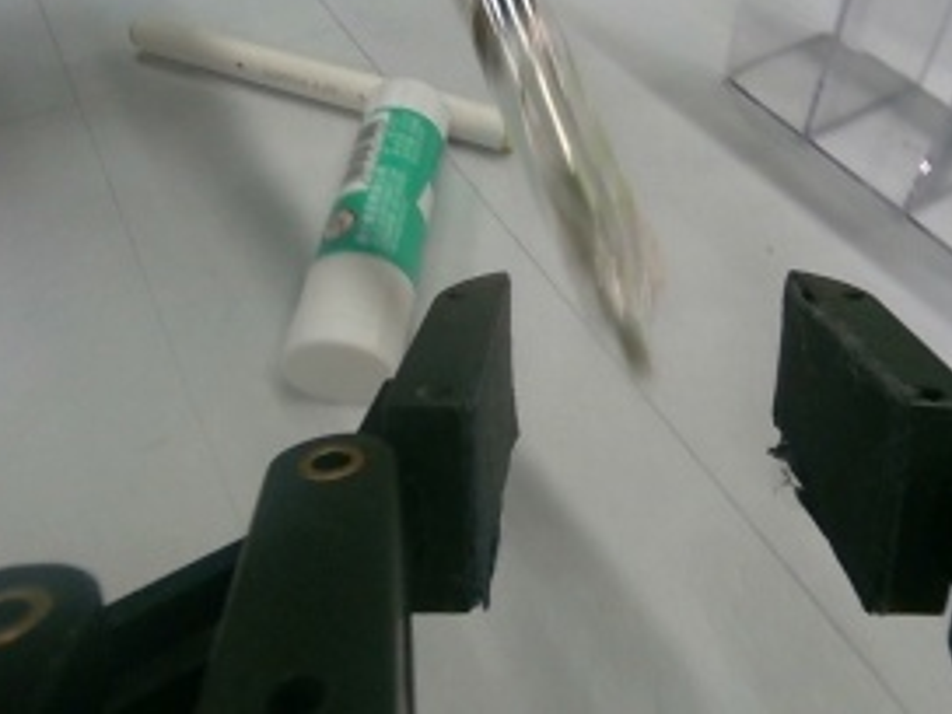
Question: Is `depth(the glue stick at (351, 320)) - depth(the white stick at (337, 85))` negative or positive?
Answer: Negative

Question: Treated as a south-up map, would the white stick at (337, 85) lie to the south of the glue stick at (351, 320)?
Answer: Yes

